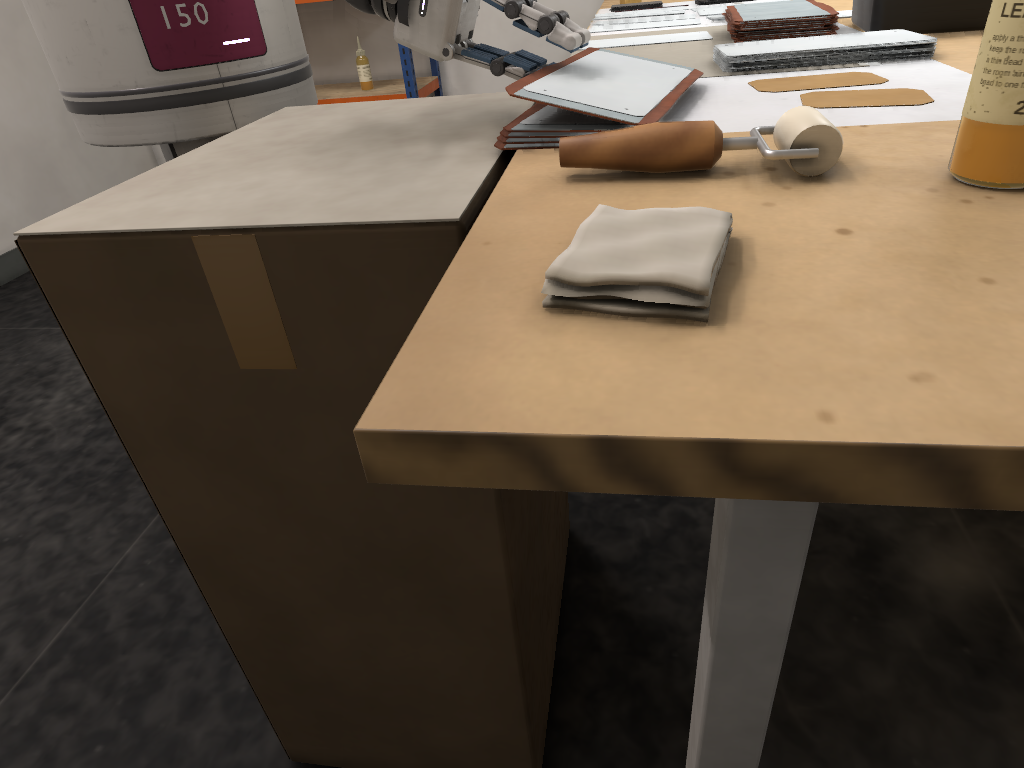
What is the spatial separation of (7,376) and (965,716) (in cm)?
233.9

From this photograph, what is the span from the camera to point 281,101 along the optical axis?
0.91 m

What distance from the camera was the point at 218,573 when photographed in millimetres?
664

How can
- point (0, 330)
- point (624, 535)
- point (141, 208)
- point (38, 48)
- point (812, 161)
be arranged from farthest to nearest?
1. point (38, 48)
2. point (0, 330)
3. point (624, 535)
4. point (141, 208)
5. point (812, 161)

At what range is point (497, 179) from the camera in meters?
0.52

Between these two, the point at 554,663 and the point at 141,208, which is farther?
the point at 554,663

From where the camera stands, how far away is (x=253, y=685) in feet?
2.56

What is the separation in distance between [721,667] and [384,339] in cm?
30.5

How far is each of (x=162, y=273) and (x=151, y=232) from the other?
30 mm

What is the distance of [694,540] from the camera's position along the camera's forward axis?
44.89 inches

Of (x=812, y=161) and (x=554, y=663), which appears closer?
(x=812, y=161)

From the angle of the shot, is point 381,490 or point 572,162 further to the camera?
point 381,490

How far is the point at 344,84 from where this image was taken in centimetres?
290.6

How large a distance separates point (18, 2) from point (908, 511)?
3.46 meters

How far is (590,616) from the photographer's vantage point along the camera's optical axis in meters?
1.03

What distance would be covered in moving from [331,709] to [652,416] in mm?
732

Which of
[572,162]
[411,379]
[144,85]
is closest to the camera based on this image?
[411,379]

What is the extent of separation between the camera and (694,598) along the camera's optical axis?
3.412ft

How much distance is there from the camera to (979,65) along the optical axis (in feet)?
1.13

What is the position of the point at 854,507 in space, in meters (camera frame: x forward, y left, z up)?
(1.171, -0.616, -0.222)

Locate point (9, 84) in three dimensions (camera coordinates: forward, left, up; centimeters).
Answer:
(253.4, 195.6, 116.6)

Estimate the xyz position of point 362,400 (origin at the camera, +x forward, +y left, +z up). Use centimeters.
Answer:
(50.7, 11.6, -1.3)

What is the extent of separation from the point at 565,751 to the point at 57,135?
3142mm
